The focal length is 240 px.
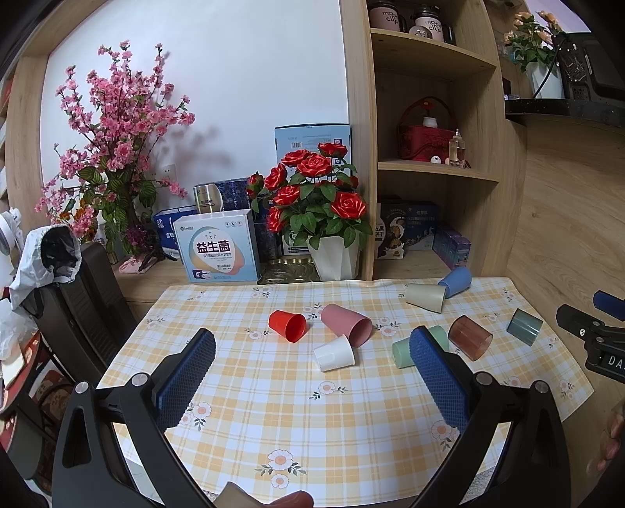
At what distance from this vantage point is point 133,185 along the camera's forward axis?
0.788 m

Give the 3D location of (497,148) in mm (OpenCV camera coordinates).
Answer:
(562, -336, 502)

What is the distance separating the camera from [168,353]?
0.464 metres

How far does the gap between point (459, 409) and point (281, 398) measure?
1.270 ft

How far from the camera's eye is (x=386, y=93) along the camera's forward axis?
2.362ft

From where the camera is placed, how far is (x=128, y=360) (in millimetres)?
423

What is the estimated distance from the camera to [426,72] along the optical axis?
1.988 feet

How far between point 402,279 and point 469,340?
12.56 inches

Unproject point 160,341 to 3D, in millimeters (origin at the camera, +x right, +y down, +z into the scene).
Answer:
(-380, 207, 496)

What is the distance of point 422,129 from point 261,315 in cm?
77.1

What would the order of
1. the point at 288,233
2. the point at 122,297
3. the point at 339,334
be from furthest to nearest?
the point at 122,297 > the point at 288,233 > the point at 339,334

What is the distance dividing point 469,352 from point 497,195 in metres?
0.481

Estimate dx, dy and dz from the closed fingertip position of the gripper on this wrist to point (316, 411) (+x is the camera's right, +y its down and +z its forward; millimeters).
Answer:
(11, 223, 222)

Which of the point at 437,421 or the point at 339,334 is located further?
the point at 339,334

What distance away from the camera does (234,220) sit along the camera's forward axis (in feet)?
2.314

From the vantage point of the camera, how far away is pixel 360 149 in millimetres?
639

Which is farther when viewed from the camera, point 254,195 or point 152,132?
point 152,132

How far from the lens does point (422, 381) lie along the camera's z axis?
1.253 ft

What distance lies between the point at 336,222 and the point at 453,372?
0.514m

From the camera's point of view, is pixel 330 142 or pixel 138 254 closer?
pixel 330 142

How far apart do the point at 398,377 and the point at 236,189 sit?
0.730 m

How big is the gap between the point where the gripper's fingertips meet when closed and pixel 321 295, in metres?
0.534

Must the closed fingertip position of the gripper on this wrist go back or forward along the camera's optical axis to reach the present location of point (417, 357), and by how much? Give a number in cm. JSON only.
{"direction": "back", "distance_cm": 2.9}

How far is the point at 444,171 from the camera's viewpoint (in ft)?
1.747

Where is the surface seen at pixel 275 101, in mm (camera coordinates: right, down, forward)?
(-136, -613, 776)

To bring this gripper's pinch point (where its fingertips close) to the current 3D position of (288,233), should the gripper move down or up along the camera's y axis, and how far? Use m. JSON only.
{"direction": "up", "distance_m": 0.104}

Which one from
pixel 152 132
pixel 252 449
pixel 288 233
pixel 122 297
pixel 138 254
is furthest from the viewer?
pixel 138 254
